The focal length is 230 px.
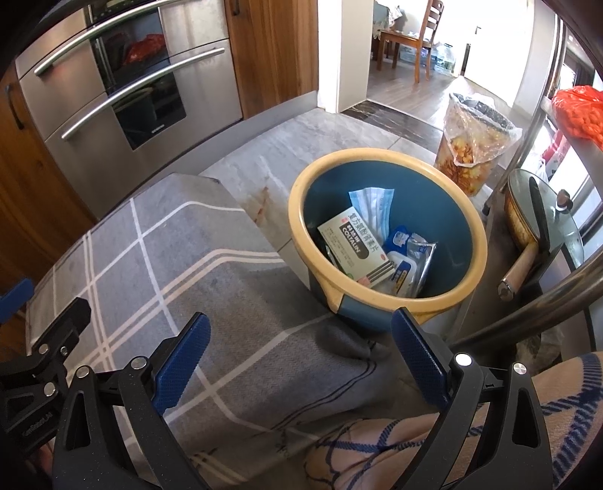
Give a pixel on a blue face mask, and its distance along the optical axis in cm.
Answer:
(371, 205), 37.8 cm

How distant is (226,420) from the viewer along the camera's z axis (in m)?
0.17

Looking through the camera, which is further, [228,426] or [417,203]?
[417,203]

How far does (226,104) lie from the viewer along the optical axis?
2.050 feet

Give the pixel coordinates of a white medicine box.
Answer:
(352, 249)

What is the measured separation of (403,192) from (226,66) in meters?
0.64

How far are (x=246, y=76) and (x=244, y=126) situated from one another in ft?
0.64

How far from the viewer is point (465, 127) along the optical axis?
44.5 centimetres

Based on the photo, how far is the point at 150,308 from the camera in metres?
0.23

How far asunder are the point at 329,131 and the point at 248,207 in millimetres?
481

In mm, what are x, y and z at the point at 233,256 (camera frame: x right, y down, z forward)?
(-86, 9, 285)

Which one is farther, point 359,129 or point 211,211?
point 359,129

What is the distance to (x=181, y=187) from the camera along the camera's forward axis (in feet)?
1.14

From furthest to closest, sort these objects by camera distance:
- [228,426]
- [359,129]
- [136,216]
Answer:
[359,129]
[136,216]
[228,426]

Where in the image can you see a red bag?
(577, 113)

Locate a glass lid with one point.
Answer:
(555, 221)

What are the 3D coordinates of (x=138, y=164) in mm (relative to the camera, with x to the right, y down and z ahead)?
(-469, -243, 515)

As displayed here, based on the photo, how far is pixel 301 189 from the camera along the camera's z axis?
0.27 meters

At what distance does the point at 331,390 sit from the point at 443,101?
5.938 ft

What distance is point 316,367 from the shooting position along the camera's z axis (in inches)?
7.85

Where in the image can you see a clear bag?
(471,143)

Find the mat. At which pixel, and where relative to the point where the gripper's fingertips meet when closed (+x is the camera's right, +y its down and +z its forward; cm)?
(181, 271), offset (-14.8, -0.8, 12.8)

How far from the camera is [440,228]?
31.1 cm
